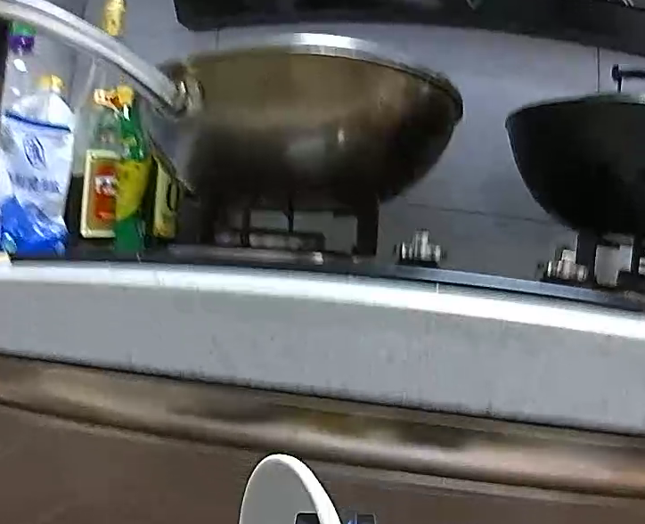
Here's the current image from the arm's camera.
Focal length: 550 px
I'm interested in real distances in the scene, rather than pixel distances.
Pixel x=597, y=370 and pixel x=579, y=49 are 27.8 inches apart.
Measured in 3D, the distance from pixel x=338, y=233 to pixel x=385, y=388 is 13.8 inches.
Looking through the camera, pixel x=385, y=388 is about 8.8 inches away.
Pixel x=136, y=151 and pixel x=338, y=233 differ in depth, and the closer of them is pixel x=338, y=233.
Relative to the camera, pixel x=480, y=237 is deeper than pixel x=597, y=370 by 22.5 inches.
